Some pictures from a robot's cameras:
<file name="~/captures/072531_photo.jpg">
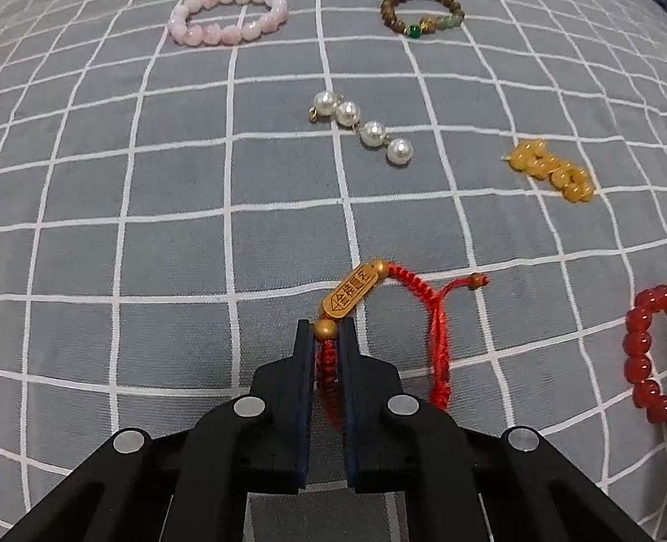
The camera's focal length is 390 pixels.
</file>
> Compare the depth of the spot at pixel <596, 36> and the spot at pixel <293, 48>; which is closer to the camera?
spot at pixel <293, 48>
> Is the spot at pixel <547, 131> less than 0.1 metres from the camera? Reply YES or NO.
NO
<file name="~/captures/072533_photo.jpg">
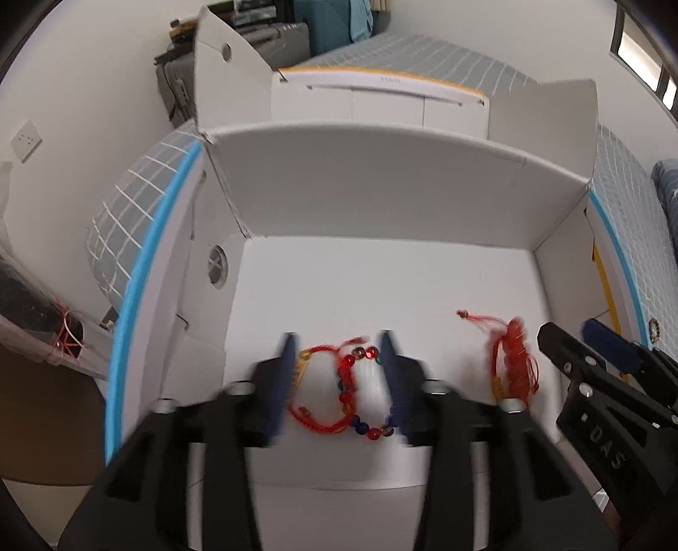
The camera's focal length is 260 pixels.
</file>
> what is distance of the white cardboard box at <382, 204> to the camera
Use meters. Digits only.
0.205
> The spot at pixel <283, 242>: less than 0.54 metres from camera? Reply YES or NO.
YES
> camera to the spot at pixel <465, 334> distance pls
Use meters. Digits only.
0.204
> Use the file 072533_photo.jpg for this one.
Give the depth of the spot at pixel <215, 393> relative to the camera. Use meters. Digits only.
0.168
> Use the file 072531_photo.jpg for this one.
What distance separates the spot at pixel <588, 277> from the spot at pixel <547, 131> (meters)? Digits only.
0.087
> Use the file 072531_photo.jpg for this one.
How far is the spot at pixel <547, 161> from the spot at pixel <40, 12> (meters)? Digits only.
0.422
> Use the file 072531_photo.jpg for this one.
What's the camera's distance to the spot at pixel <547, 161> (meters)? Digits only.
0.177
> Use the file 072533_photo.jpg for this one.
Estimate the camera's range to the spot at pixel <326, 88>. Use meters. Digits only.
0.304
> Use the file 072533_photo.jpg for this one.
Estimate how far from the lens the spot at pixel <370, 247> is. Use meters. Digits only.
0.242
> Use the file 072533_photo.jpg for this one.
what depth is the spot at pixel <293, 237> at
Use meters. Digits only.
0.246
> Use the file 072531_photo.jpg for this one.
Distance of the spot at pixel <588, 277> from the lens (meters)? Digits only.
0.157
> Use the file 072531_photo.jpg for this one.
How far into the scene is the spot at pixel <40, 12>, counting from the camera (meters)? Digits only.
0.215
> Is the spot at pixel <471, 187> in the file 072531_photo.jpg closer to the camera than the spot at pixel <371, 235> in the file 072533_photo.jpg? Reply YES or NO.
YES
